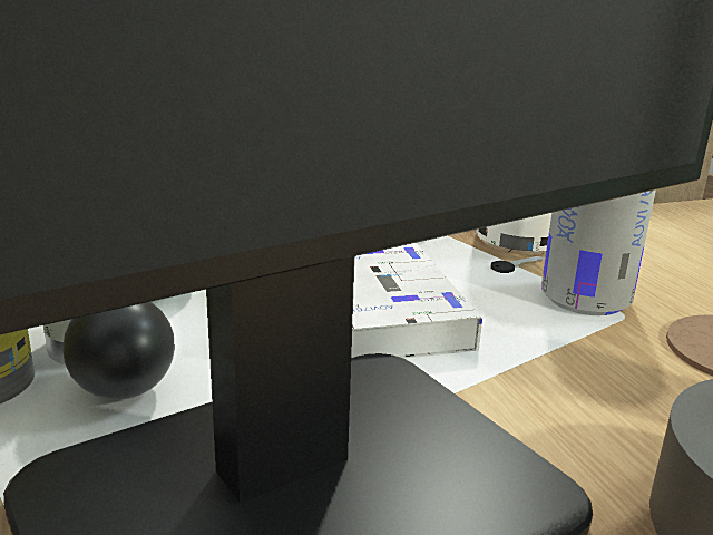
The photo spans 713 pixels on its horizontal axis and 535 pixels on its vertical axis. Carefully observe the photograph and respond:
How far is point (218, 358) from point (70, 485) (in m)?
0.09

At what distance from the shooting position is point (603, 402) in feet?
1.33

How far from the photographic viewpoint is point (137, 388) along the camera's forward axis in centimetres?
37.7

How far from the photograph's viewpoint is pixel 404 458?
0.34 meters

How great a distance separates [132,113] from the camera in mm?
216

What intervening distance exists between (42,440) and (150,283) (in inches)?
6.67

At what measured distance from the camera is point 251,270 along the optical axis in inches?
10.21

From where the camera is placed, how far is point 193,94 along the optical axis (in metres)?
0.23

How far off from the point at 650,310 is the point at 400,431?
256mm

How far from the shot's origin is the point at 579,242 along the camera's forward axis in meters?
0.49

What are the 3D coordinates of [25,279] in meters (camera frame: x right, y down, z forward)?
(-0.098, 0.003, 0.216)

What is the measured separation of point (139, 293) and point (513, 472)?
0.19m

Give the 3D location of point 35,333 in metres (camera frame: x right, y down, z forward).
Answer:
(-0.202, 0.042, 0.459)

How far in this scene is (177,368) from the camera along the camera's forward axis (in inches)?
16.78

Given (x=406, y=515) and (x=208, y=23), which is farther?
(x=406, y=515)

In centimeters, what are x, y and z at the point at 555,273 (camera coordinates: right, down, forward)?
(14.2, 0.4, 50.9)

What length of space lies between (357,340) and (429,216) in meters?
0.15

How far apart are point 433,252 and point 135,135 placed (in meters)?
0.41

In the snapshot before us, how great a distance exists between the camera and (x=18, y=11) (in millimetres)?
191
